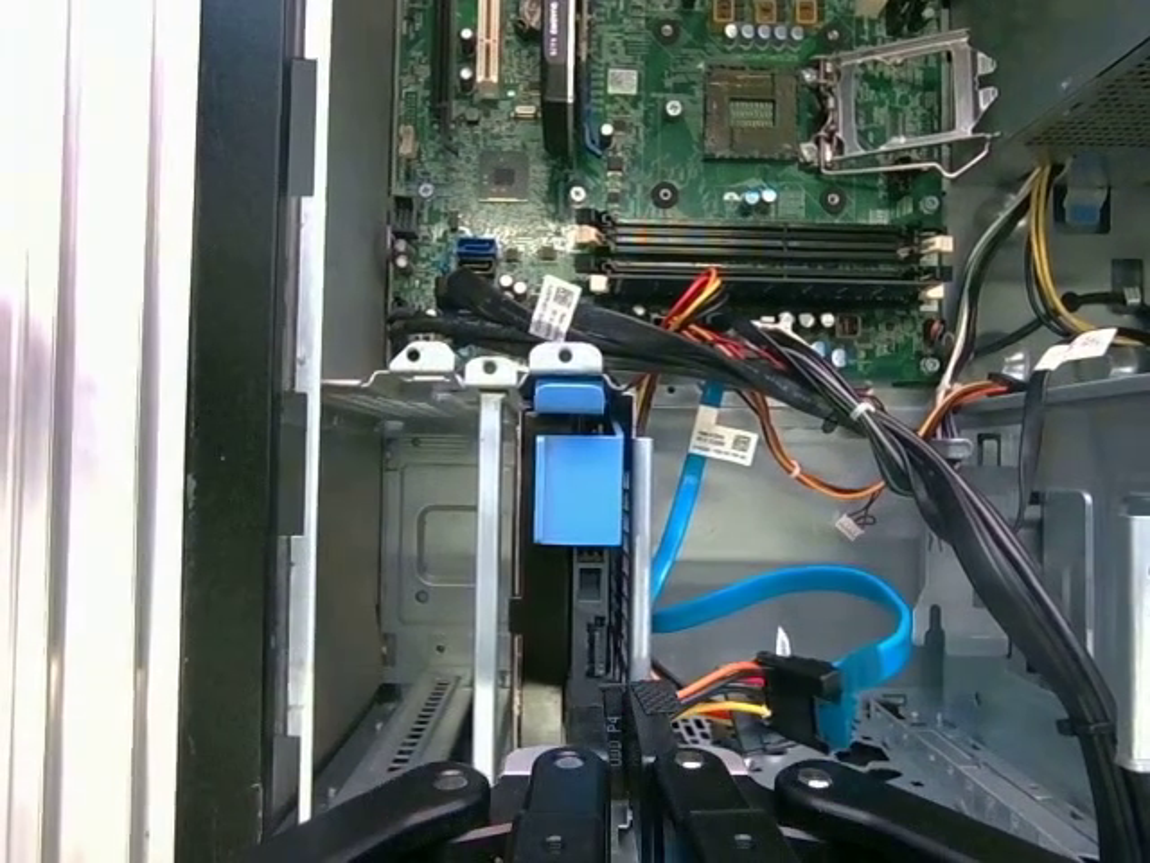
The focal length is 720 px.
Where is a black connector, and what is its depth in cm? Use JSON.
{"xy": [800, 682], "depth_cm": 12.6}
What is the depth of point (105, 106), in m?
0.329
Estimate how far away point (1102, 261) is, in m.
0.326
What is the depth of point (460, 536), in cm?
32.3
